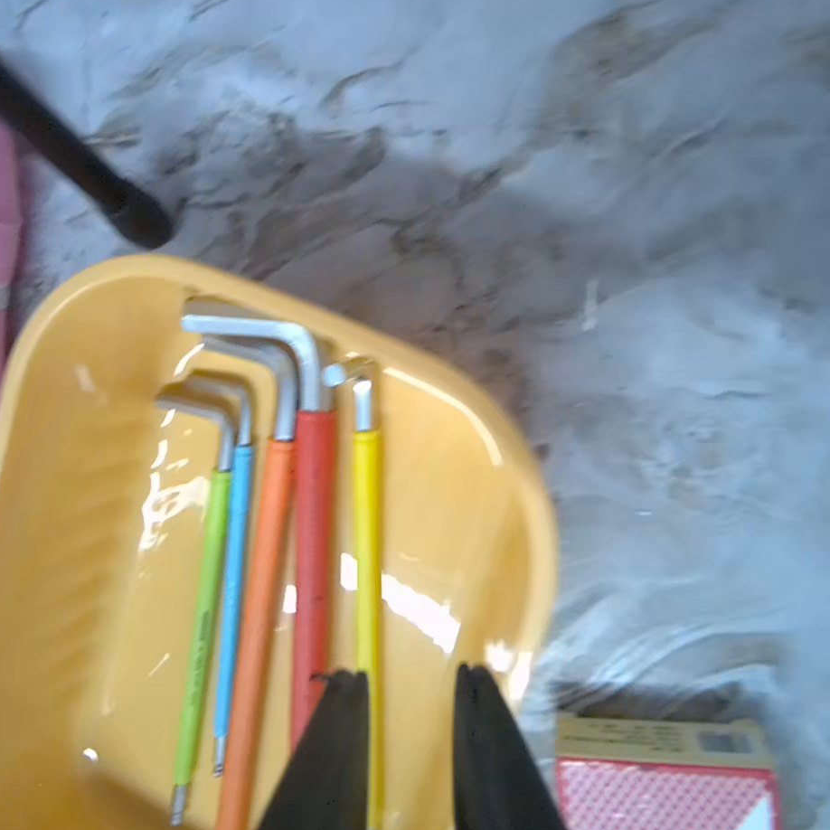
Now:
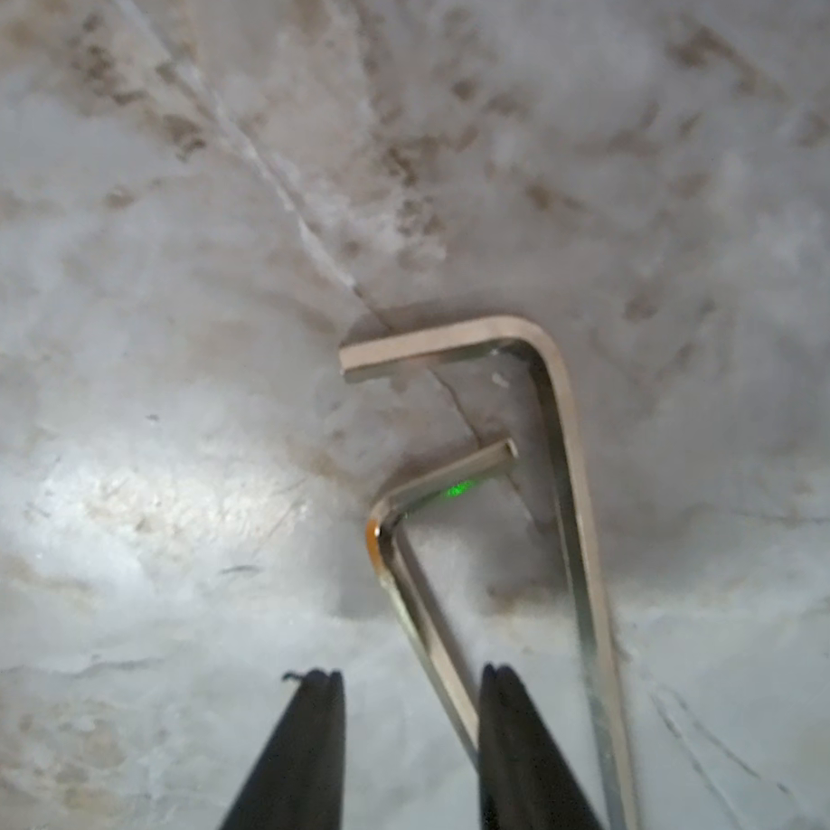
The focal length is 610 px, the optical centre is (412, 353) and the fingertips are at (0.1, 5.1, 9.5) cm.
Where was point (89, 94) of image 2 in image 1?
out of view
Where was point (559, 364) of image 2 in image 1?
out of view
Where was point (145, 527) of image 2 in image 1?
[790, 304]
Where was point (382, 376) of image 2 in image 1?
out of view
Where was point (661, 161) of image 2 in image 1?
out of view
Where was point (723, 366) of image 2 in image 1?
out of view
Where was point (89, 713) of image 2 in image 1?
[710, 426]
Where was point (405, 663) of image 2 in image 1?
out of view
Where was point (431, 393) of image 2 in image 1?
out of view
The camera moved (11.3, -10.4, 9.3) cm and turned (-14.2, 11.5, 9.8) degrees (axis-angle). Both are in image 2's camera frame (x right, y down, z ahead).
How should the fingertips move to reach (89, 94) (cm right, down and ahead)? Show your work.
Match in image 1: out of view, so can't triangulate
Estimated depth ≈ 7.9 cm
Right of the camera ≈ -4.2 cm
Down from the camera ≈ -3.1 cm
From the fingertips = (right, down, depth) − fingertips = (-4.2, -3.1, 7.9) − (0.1, 5.1, 9.5) = (-4.3, -8.2, -1.6) cm
Between the fingers? no
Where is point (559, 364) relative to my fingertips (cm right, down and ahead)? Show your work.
Match in image 1: out of view, so can't triangulate
Estimated depth ≈ 9.1 cm
Right of the camera = (x − centre x) × depth ÷ focal length = (559 − 412) × 9.1 ÷ 610 = 2.2 cm
Down from the camera = (y − centre y) × depth ÷ focal length = (364 − 353) × 9.1 ÷ 610 = 0.2 cm
From the fingertips = (right, down, depth) − fingertips = (2.2, 0.2, 9.1) − (0.1, 5.1, 9.5) = (2.1, -4.9, -0.4) cm
Between the fingers? no
